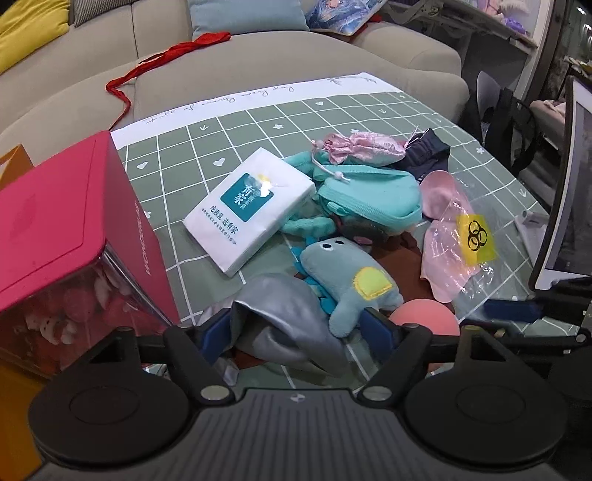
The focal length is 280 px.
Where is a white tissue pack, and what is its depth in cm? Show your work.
Pixel: (252, 207)
Edge pixels: (205, 250), (289, 165)
Size in the image = sqrt((289 - 205)**2 + (250 - 165)**2) = 120 px
True size ~ 9.7 cm
Distance from the camera = focal length * true size / size in the image = 280 * 9.7 / 120 = 22.6 cm
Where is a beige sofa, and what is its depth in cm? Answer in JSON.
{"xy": [259, 63], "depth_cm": 52.9}
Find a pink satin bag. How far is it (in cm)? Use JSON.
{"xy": [355, 148], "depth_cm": 23.3}
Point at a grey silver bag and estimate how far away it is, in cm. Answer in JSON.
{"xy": [281, 315], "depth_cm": 12.0}
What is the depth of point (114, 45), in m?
0.648
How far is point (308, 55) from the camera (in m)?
0.582
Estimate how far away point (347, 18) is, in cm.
71.1
